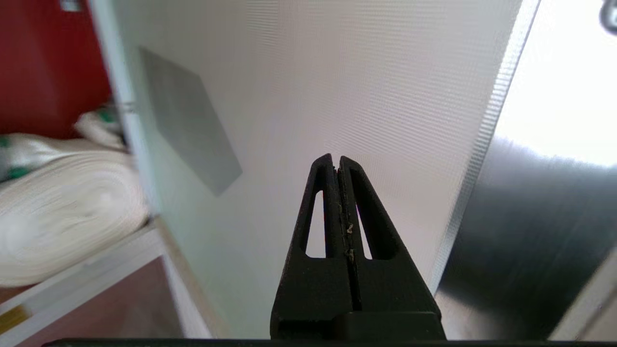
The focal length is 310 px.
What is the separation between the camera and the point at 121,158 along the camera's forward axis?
61.6cm

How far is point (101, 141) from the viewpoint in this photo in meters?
0.61

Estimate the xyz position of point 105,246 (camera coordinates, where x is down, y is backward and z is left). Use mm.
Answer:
(148, -626, 415)

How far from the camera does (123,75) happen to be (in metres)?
0.52

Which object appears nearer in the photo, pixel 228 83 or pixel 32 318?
pixel 228 83

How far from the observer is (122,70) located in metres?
0.51

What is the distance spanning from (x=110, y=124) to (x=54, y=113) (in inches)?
4.05

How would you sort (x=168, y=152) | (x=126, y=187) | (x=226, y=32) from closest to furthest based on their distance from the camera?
(x=226, y=32) → (x=168, y=152) → (x=126, y=187)

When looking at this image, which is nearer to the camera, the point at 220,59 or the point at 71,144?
the point at 220,59

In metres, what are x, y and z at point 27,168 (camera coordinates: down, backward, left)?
(-0.007, -0.519, 0.475)

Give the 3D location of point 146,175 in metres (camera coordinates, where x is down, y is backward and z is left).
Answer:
(0.006, -0.619, 0.327)

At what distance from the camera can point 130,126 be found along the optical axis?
0.55 m

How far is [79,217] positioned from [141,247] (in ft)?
0.43

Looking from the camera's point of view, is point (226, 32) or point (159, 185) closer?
point (226, 32)

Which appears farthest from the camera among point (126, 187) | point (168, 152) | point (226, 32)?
point (126, 187)

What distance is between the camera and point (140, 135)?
1.879ft

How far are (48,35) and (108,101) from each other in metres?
0.14

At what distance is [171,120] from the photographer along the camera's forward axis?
0.47 metres

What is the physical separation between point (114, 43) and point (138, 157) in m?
0.20

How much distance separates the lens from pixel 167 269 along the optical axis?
74.6cm

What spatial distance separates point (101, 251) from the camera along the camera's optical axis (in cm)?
61.1

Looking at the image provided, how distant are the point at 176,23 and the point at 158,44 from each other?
65mm

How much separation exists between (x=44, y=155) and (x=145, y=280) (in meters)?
0.33
